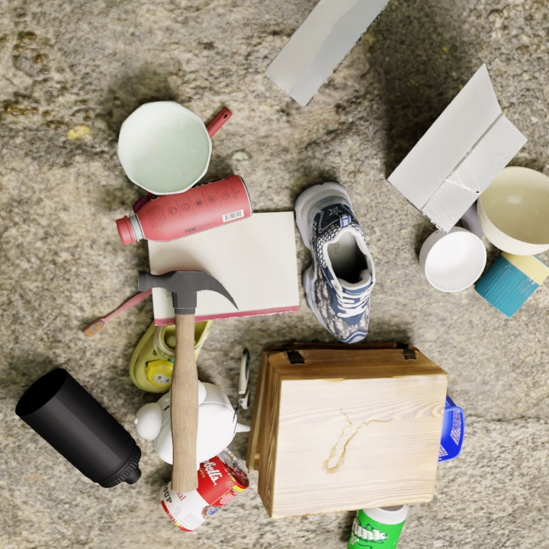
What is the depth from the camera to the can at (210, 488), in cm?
112.8
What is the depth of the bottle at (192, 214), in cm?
94.1
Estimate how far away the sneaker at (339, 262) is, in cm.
102.5
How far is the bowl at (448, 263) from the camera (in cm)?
111.4
